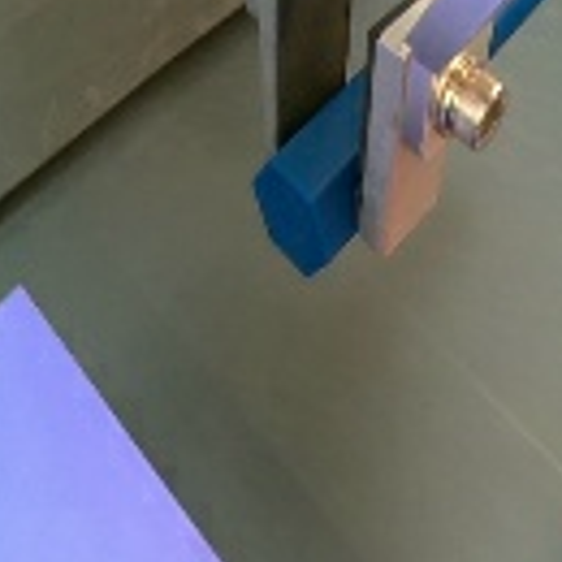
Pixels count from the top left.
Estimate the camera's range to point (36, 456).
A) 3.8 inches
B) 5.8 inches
B
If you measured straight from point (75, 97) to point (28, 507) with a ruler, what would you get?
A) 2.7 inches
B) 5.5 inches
B
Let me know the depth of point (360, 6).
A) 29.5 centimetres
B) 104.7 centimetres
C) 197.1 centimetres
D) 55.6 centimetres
A
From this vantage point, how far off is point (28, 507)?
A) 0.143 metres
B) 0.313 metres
A
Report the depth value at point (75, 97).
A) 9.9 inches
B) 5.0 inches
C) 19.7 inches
A
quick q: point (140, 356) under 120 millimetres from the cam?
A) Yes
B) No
B
